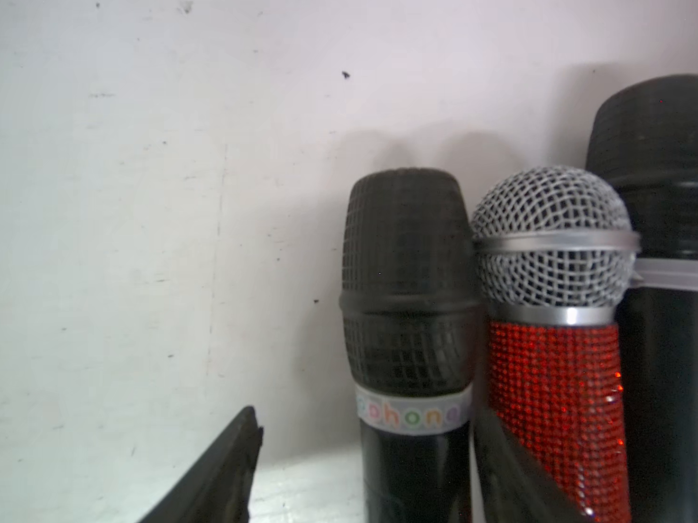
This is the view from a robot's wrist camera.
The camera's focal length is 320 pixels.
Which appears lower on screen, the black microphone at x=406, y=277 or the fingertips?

In the image, the fingertips appear lower than the black microphone at x=406, y=277.

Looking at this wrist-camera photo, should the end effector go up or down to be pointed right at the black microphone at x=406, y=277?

In the picture, up.

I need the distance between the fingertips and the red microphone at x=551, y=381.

Around 6 centimetres, I'd say.

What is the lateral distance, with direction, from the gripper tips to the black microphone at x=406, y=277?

Just about 1 centimetre right.

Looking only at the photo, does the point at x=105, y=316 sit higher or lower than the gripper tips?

The point at x=105, y=316 is higher in the photo.

